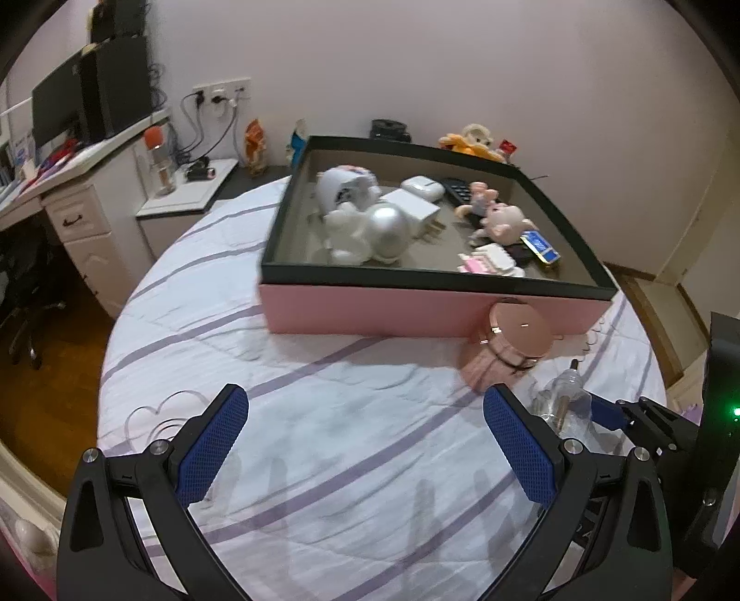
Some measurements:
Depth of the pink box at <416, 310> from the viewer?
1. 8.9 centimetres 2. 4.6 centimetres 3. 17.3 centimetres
3
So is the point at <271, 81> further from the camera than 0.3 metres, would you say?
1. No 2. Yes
2
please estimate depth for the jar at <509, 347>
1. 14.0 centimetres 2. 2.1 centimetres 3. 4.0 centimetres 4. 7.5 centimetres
1
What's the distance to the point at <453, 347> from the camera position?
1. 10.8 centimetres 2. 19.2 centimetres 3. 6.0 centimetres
2
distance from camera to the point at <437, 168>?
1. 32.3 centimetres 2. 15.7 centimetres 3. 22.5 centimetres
1
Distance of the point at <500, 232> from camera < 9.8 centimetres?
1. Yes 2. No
2
